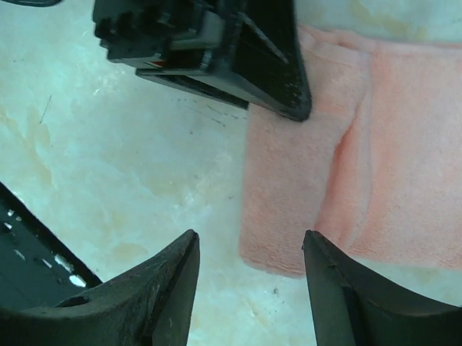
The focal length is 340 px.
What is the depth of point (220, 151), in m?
0.21
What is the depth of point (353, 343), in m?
0.07
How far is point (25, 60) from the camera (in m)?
0.21
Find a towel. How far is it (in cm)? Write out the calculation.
Pixel: (392, 173)
Opposite edges: (379, 260), (401, 43)
Span in pixels = sqrt((401 - 379)**2 + (260 - 43)**2) = 218 px
Actual span ~ 12.7 cm
Distance from the camera = focal length * actual span / span in pixels = 340 * 12.7 / 218 = 19.8 cm
